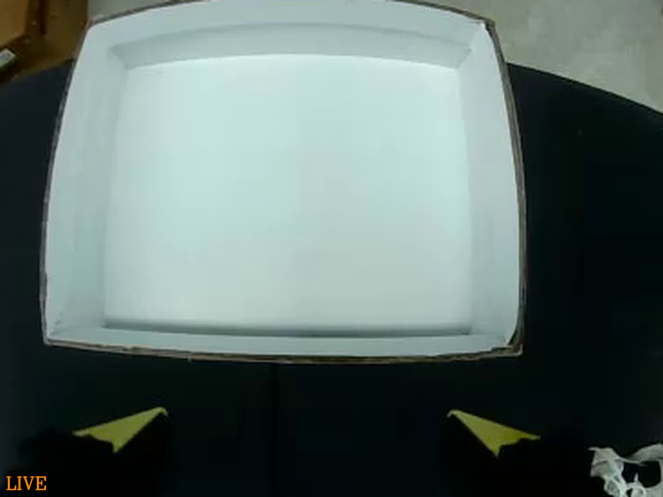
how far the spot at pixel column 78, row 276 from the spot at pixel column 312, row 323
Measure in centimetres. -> 22.1 cm
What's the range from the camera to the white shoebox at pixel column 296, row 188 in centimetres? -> 35.3 cm
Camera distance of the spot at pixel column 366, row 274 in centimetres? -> 35.2 cm
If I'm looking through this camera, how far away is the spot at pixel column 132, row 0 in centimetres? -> 116.1 cm
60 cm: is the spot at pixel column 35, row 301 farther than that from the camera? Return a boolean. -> False
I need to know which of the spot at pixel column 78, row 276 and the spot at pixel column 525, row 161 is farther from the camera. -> The spot at pixel column 525, row 161
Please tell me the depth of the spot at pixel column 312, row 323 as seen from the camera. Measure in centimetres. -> 34.4 cm
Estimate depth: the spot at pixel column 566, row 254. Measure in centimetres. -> 37.1 cm
